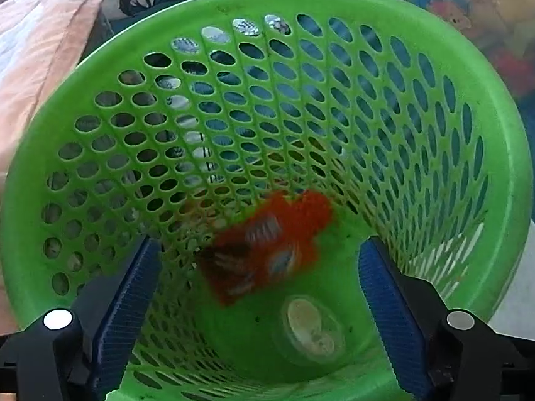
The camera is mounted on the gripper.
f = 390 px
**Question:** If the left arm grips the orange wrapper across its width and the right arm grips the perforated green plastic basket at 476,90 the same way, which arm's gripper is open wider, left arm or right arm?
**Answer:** right arm

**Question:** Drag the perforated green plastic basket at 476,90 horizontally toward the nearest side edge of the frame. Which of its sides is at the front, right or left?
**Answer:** right

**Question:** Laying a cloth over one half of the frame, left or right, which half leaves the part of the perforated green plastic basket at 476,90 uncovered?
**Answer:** left

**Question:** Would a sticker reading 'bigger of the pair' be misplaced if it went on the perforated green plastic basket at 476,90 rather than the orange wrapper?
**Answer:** no

